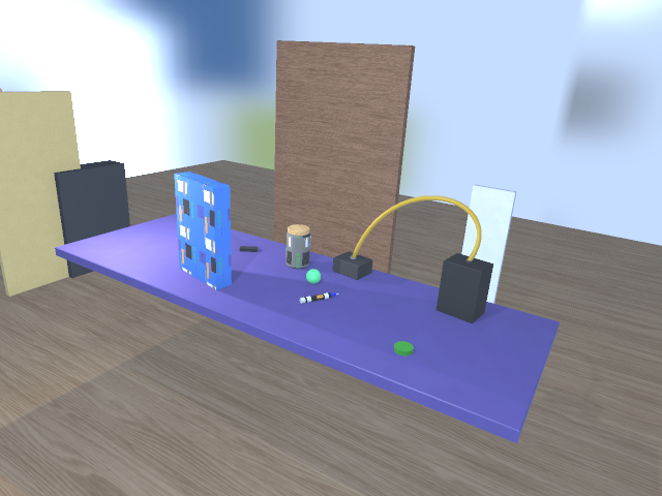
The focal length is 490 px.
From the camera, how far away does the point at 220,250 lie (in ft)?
4.316

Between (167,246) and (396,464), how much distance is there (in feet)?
3.986

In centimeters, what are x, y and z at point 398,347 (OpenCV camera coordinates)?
(15.3, 22.6, 110.0)

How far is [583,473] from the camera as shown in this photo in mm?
1930

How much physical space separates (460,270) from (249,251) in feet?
2.356

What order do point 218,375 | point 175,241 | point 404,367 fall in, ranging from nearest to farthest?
point 404,367, point 175,241, point 218,375

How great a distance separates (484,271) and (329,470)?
3.631 ft

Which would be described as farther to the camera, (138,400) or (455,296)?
(138,400)

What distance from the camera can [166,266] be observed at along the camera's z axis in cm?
147.7

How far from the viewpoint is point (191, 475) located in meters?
1.811

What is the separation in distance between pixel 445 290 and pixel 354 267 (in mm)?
296

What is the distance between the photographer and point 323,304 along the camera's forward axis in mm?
1302

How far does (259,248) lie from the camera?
165.8 centimetres

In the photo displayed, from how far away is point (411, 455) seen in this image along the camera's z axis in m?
1.970

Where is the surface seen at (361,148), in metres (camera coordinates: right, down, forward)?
(0.172, -0.562, 2.739)

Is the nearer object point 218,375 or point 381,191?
point 218,375

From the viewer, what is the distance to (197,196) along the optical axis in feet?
4.285
